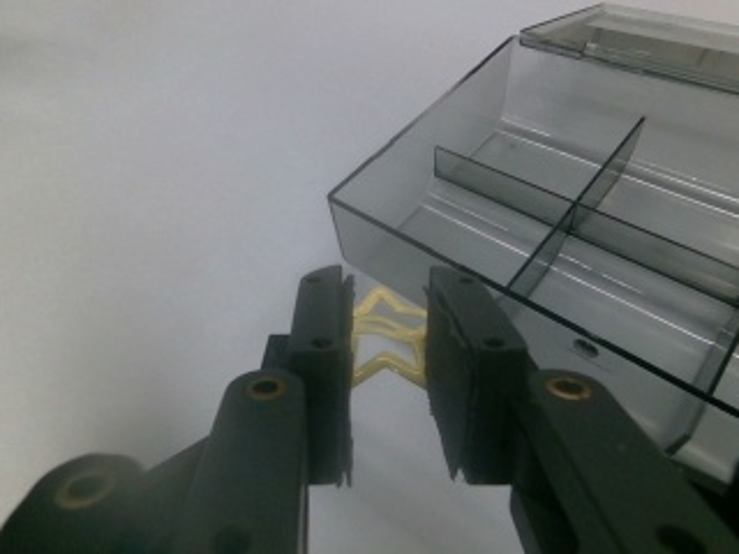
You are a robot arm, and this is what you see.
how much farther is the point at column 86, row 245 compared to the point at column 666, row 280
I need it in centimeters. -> 4.7
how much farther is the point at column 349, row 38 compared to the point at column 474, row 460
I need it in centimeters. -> 24.0
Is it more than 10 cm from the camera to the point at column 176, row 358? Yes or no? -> Yes
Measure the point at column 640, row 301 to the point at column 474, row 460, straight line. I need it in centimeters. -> 12.8
